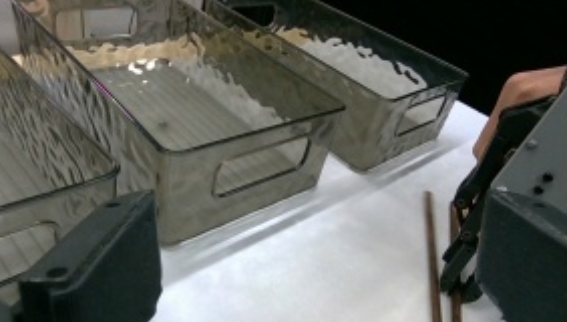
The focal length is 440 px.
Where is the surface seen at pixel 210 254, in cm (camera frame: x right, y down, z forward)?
(-4.8, 6.1, 28.2)

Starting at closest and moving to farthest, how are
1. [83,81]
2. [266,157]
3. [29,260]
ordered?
[29,260] → [83,81] → [266,157]

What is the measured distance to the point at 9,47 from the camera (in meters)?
0.439

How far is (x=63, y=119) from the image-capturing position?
0.246m

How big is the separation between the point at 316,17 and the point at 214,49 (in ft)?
0.644

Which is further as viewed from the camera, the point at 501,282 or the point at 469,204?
the point at 469,204

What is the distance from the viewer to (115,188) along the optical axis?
218 mm

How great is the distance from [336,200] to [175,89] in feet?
0.678

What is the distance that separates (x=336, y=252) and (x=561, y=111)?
0.563 feet

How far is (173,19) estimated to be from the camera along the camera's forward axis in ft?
1.555

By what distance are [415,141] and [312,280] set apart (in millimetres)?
226

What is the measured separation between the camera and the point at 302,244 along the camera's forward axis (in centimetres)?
30.9

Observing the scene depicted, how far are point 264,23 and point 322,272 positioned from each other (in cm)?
38.6

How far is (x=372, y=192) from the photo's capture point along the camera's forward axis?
380 mm

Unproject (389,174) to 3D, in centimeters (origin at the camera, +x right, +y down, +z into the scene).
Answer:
(9.9, 1.3, 41.0)

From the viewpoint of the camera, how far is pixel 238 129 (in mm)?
411

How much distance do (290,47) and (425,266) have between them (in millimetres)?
230

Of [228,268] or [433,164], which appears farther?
[433,164]

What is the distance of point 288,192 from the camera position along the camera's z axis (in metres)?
0.340

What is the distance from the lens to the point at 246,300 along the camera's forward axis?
0.259m

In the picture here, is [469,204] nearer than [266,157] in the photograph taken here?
Yes

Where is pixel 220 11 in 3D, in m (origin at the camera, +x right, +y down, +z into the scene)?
(-0.069, -0.162, 0.482)

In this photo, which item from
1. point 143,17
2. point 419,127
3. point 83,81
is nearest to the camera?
point 83,81
